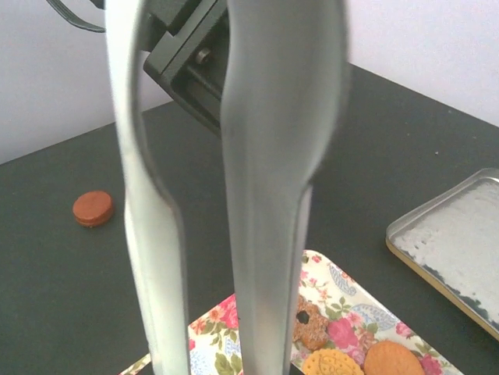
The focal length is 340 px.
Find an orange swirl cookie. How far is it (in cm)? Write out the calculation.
Location: (391, 359)
Edges: (365, 357), (416, 357)
Apparent size = 416 - 365 = 51 px
True size ~ 3.8 cm
Distance = focal length * true size / apparent size = 340 * 3.8 / 51 = 25.3 cm
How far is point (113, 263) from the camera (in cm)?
34.2
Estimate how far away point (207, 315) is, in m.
0.281
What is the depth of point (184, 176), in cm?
43.3
